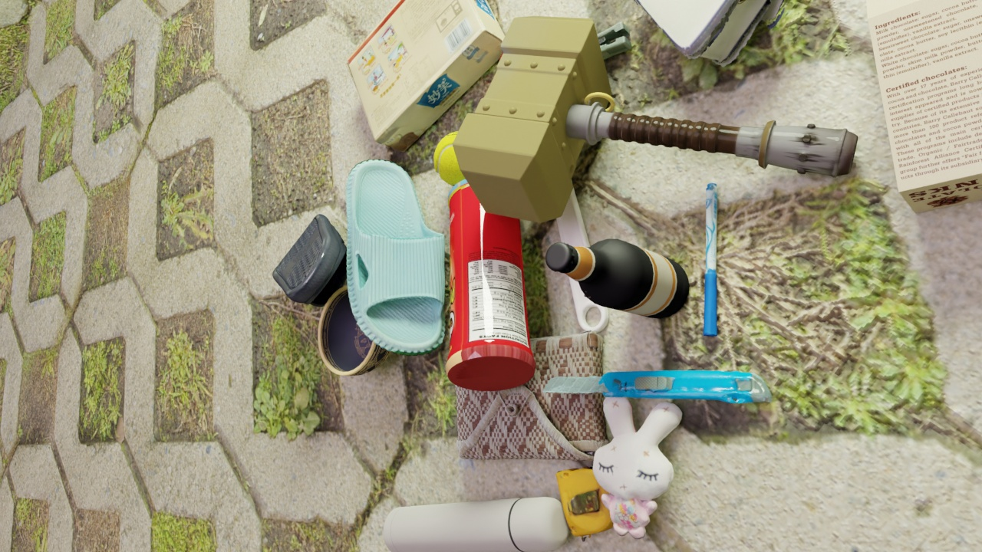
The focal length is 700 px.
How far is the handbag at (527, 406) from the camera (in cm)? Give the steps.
Edges: (456, 397), (602, 397)
Actual size across the view ~ 15.2 cm
Apparent size = 602 - 456 = 146 px
Distance = focal length * actual size / apparent size = 700 * 15.2 / 146 = 72.9 cm
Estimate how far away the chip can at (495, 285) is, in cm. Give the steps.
Edges: (466, 182), (466, 389)
Actual size across the view ~ 21.5 cm
Apparent size = 389 - 182 = 207 px
Distance = focal length * actual size / apparent size = 700 * 21.5 / 207 = 72.7 cm
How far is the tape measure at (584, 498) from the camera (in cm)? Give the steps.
Edges: (573, 468), (592, 534)
Actual size across the view ~ 6.5 cm
Apparent size = sqrt((592 - 573)**2 + (534 - 468)**2) = 69 px
Distance = focal length * actual size / apparent size = 700 * 6.5 / 69 = 65.9 cm
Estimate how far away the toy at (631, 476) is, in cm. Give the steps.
Edges: (659, 403), (640, 538)
Actual size across the view ~ 12.3 cm
Apparent size = sqrt((659 - 640)**2 + (538 - 403)**2) = 136 px
Distance = focal length * actual size / apparent size = 700 * 12.3 / 136 = 63.3 cm
